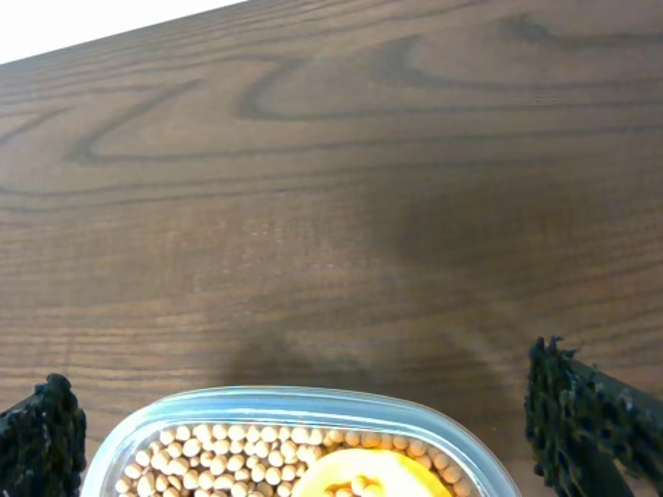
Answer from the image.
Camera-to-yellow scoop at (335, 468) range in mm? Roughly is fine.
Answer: 172 millimeters
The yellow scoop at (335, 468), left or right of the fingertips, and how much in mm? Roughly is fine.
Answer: 19 millimeters to the right
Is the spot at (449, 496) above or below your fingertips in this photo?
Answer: below
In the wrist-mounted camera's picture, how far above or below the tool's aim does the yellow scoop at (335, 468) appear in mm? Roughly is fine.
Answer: 78 millimeters down
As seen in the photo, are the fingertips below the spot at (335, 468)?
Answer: no
